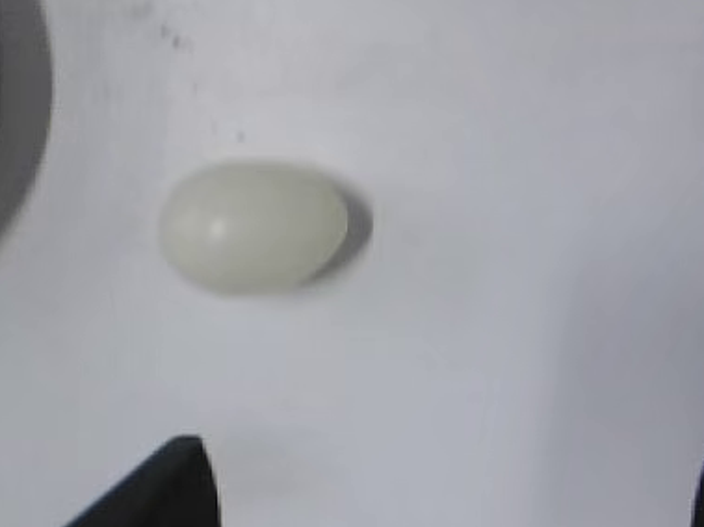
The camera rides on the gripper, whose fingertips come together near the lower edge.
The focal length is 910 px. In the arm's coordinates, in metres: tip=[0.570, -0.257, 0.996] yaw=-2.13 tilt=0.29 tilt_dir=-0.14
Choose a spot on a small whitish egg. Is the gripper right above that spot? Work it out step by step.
Small whitish egg: pixel (247, 229)
Spot straight below the gripper: (516, 297)
Gap right in the image ≈ -0.078 m
Gap up in the image ≈ 0.027 m
Image right, in the arm's axes = (cos(yaw), sin(yaw)) = (cos(-2.13), sin(-2.13)) = (-0.531, -0.848)
Image up, in the arm's axes = (-sin(yaw), cos(yaw)) = (0.848, -0.531)
Move = gap right × image right + gap up × image up = -0.078 × (-0.531, -0.848) + 0.027 × (0.848, -0.531) = (0.064, 0.052) m
Target = tip + move = (0.570, -0.257) + (0.064, 0.052) = (0.634, -0.205) m
Length of the move = √(0.064² + 0.052²) = 0.082 m
Lined up (within 0.02 m)? 0.082 ≥ 0.02, so no
